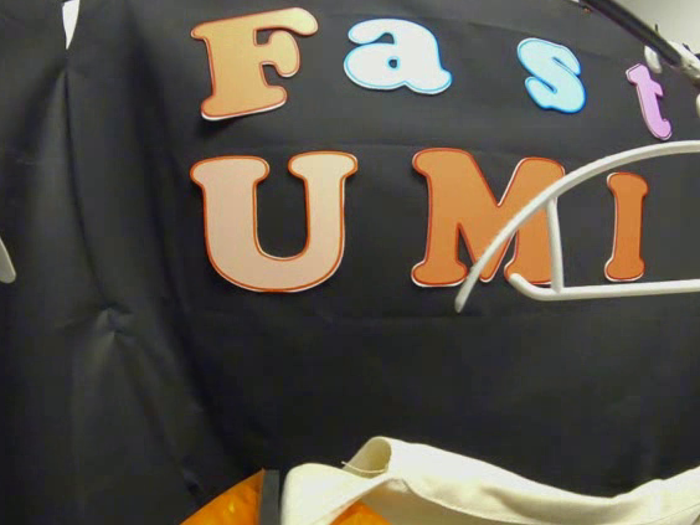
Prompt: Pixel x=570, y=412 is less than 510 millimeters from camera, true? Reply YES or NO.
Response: NO

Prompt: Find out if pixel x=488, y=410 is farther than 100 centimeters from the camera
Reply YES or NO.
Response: NO

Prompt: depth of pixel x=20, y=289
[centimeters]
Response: I'd say 50.1 centimeters.

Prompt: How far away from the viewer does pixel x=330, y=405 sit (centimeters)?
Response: The camera is 81.4 centimeters from pixel x=330, y=405.

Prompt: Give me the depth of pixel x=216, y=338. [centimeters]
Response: About 80.1 centimeters.

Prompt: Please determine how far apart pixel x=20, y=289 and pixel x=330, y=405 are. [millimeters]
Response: About 681 millimeters, straight-line.

